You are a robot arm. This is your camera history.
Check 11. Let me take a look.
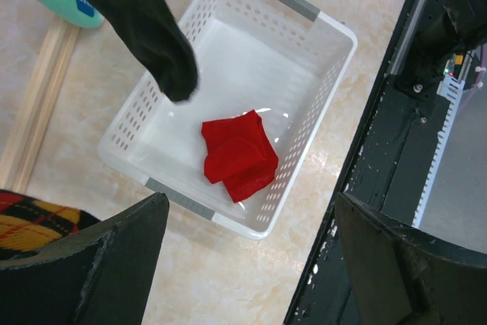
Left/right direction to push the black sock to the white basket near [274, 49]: right.
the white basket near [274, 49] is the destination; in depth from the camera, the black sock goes farther
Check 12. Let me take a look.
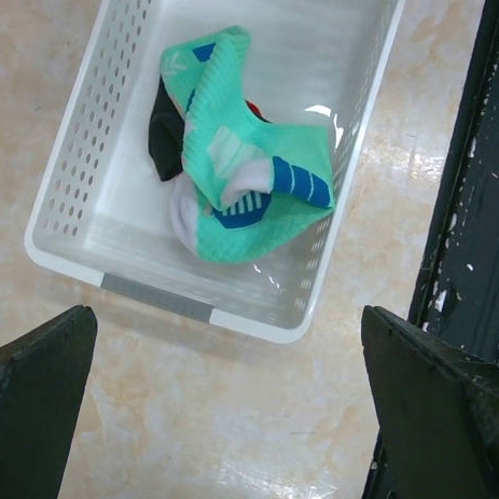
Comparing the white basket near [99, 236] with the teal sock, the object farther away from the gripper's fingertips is the white basket.
